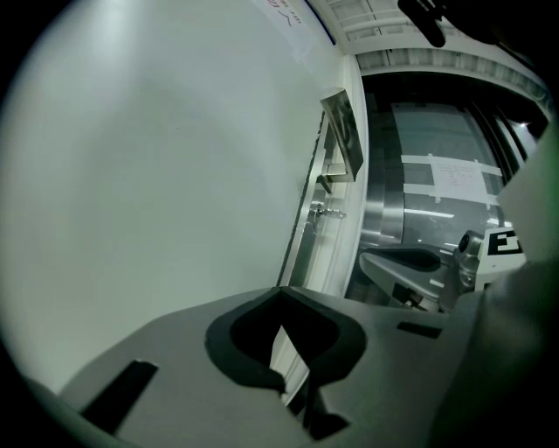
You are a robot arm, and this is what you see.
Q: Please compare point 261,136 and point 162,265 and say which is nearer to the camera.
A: Point 162,265.
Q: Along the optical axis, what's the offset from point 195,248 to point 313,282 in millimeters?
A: 129 mm.
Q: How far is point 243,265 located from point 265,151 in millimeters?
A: 112 mm.
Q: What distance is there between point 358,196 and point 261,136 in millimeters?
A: 254 mm.
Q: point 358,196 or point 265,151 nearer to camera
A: Point 265,151.
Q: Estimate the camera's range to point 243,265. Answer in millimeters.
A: 117 mm.
